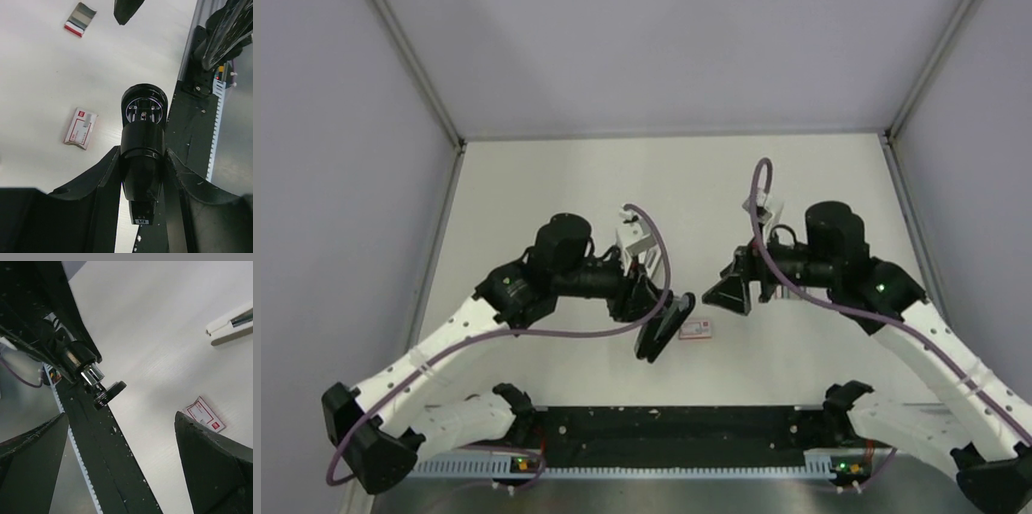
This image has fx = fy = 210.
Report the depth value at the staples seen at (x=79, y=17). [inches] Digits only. 16.7
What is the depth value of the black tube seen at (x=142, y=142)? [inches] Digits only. 4.7
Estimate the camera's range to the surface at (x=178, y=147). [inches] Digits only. 16.6
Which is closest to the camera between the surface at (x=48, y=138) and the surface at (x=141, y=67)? surface at (x=48, y=138)
